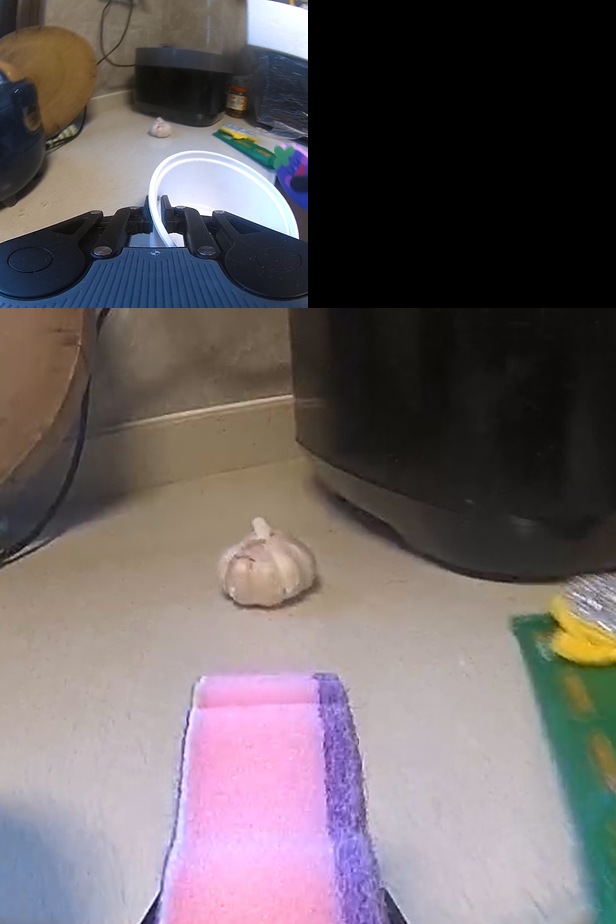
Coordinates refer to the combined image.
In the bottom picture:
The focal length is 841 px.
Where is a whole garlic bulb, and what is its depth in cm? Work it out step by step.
Location: (268, 564)
Opposite edges: (238, 604), (296, 540)
Apparent size = √((296 - 238)² + (604 - 540)²) = 86 px
Physical size ≈ 4.8 cm
Depth = focal length · physical size / apparent size = 841 · 4.8 / 86 = 46.9 cm
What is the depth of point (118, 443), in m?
0.690
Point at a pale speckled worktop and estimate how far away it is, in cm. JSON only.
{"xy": [83, 622], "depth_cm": 47.7}
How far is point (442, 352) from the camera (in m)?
0.414
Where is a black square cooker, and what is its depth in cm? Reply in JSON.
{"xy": [521, 375], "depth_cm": 39.5}
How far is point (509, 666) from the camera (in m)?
0.377
